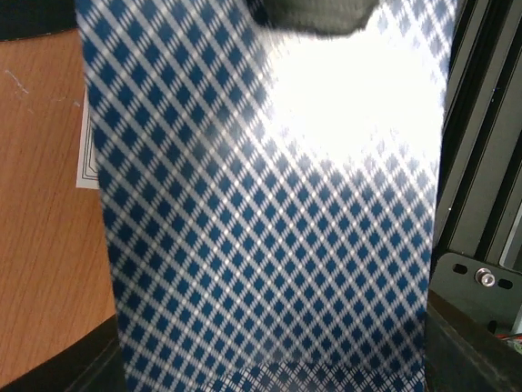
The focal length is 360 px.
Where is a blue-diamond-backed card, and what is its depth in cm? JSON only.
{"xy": [267, 155], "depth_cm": 6.4}
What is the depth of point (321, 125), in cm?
6.4
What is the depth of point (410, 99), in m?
0.07
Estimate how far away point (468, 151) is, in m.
0.25
